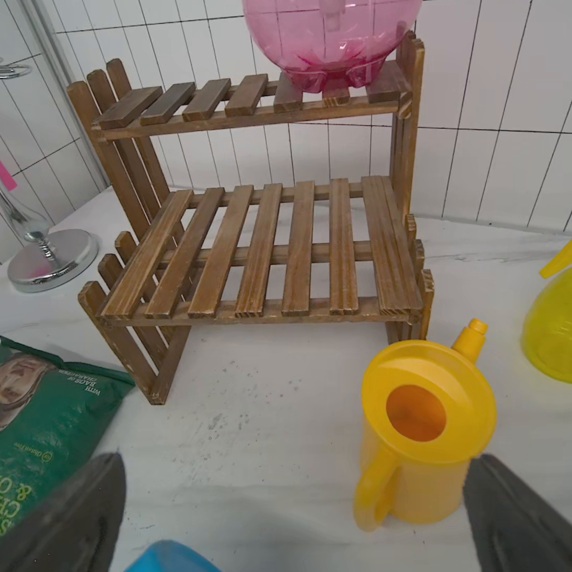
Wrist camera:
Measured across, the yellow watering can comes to 8.5 cm.
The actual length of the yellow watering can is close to 14.2 cm.
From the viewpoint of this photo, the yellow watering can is 26.8 cm away.
